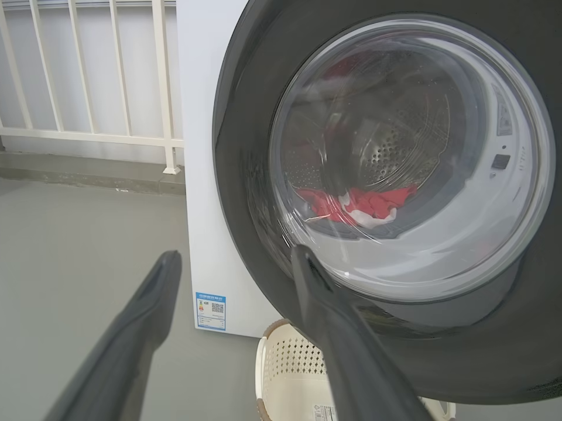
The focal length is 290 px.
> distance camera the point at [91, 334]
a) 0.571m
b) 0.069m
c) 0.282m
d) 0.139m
a
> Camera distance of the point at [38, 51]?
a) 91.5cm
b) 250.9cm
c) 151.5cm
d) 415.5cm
a
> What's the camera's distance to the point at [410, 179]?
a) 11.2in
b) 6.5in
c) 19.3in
c
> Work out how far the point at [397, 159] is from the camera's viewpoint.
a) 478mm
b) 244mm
a
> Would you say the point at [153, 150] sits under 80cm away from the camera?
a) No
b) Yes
a
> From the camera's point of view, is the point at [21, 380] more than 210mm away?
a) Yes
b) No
a
